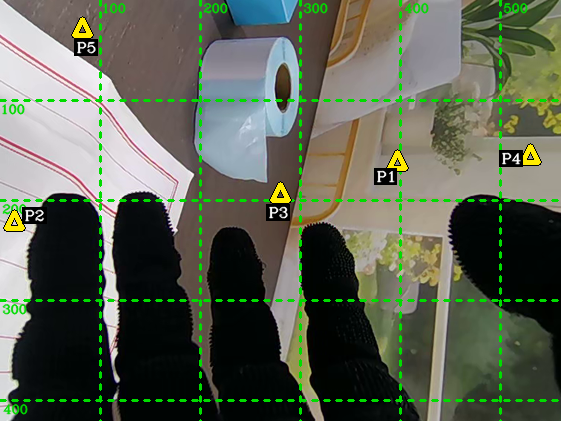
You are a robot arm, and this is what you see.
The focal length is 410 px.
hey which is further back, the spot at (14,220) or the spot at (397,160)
The spot at (397,160).
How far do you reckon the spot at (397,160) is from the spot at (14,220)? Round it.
Roughly 47cm.
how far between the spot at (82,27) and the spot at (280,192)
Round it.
Roughly 37cm.
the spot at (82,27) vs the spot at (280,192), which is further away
The spot at (280,192).
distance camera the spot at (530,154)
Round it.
Roughly 50cm.
